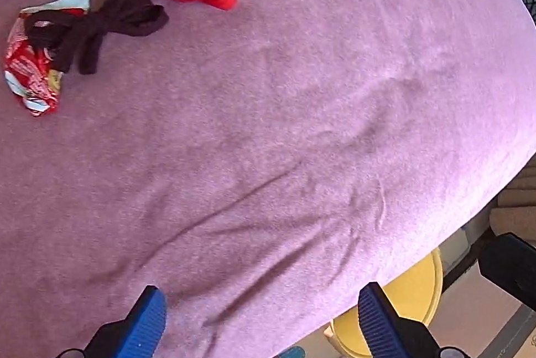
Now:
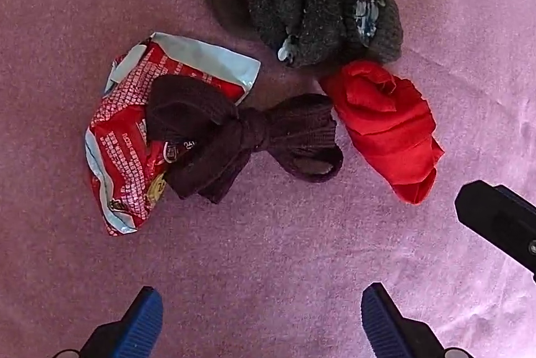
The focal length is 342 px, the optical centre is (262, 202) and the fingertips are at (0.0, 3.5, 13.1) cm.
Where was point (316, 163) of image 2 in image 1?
[152, 22]
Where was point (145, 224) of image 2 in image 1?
[56, 105]
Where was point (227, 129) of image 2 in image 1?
[76, 27]
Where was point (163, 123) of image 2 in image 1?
[35, 37]
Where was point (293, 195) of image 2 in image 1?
[143, 45]
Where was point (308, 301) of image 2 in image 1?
[197, 107]
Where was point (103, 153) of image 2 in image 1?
[13, 73]
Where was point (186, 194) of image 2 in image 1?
[66, 67]
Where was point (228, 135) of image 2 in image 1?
[77, 28]
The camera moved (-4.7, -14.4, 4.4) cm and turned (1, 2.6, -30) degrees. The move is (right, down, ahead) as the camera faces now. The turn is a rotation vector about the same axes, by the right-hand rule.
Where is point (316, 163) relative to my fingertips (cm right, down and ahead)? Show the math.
Match in image 1: (152, 22)
Lens distortion: too large to triangulate
Estimated depth ≈ 18.5 cm
Right of the camera = (x − centre x) × depth ÷ focal length = (316 − 262) × 18.5 ÷ 342 = 2.9 cm
Down from the camera = (y − centre y) × depth ÷ focal length = (163 − 202) × 18.5 ÷ 342 = -2.1 cm
From the fingertips = (right, down, depth) − fingertips = (2.9, -2.1, 18.5) − (0.0, 3.5, 13.1) = (2.9, -5.6, 5.4) cm
Would closing now pinch that exact spot? no
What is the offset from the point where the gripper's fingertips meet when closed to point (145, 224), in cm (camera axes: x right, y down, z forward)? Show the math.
Match in image 1: (56, 105)
Lens distortion: too large to triangulate
Estimated depth ≈ 16.4 cm
Right of the camera ≈ -5.9 cm
Down from the camera ≈ 1.1 cm
From the fingertips = (right, down, depth) − fingertips = (-5.9, 1.1, 16.4) − (0.0, 3.5, 13.1) = (-5.9, -2.4, 3.3) cm
Would closing now pinch that exact spot? no
